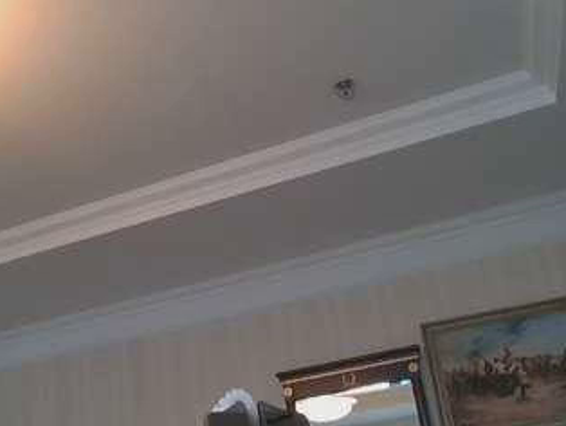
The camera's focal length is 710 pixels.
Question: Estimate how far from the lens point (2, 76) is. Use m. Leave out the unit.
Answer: 2.37

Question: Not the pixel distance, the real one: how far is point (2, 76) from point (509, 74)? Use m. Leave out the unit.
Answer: 1.89

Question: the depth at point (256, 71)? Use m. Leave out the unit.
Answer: 2.58

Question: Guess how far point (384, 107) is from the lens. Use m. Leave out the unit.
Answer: 2.93

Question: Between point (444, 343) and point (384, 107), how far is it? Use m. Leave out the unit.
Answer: 1.32

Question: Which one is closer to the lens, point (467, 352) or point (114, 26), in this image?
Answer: point (114, 26)

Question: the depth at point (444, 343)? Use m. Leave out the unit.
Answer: 3.57

